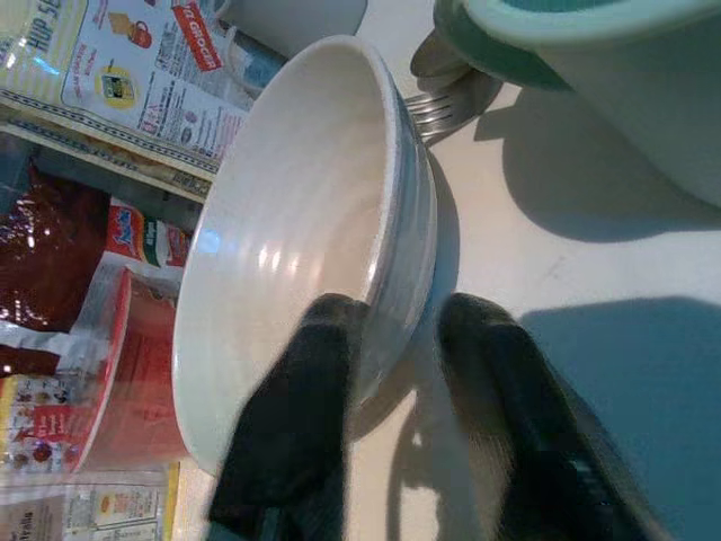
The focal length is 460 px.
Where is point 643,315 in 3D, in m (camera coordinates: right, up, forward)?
(0.072, -0.012, 0.119)

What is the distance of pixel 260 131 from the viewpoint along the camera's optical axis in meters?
0.220

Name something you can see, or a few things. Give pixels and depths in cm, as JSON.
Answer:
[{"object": "white bowl", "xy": [305, 224], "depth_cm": 23.7}]

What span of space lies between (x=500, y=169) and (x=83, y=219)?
29.6cm

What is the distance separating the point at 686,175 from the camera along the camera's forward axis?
9.4cm

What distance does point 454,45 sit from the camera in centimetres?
12.9

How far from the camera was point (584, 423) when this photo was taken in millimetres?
63

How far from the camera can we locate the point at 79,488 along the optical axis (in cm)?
30.9

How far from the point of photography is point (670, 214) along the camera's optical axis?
0.120m

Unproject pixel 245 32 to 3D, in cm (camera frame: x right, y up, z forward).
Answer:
(-8.2, 16.1, 31.1)

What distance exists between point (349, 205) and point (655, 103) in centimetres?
16.1

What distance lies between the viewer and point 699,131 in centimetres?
7.5

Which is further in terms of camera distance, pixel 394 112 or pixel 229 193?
pixel 229 193

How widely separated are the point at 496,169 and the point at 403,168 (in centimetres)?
6.6

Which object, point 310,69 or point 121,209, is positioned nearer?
point 310,69

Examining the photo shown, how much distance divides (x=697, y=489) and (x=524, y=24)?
0.340 ft

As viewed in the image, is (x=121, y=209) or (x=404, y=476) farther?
(x=121, y=209)

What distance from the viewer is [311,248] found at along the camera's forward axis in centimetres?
23.8
